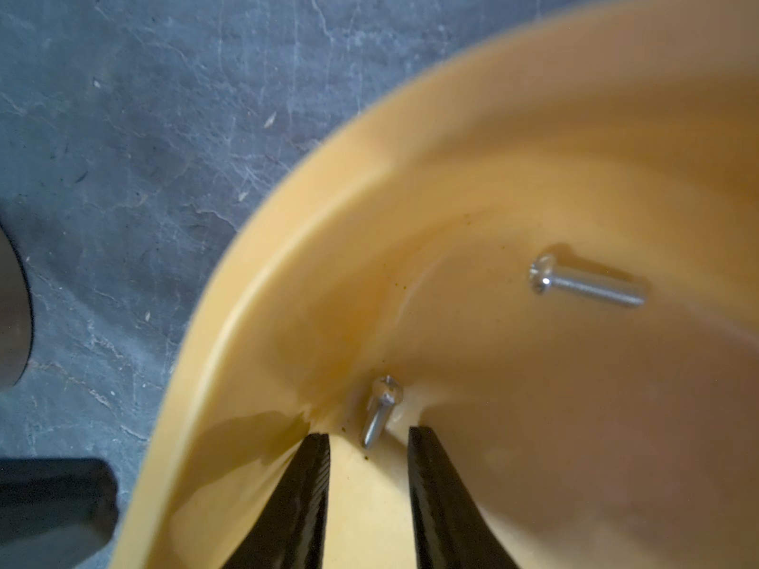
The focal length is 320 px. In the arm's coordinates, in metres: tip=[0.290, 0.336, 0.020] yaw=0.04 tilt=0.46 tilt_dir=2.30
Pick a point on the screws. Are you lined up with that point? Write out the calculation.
Screws: at (379, 409)
Going straight down, the gripper lands at: (376, 444)
Error right in the image ≈ 0.001 m
Error up in the image ≈ 0.013 m
Image right, in the arm's axes = (cos(yaw), sin(yaw)) = (cos(0.04), sin(0.04)) = (0.999, 0.040)
Image up, in the arm's axes = (-sin(yaw), cos(yaw)) = (-0.040, 0.999)
Move = error right × image right + error up × image up = 0.001 × (0.999, 0.040) + 0.013 × (-0.040, 0.999) = (0.000, 0.013) m
New position = tip + move = (0.290, 0.336) + (0.000, 0.013) = (0.290, 0.349) m
Distance to move = √(0.000² + 0.013²) = 0.013 m
Lined up (within 0.02 m)? 0.013 < 0.02, so yes
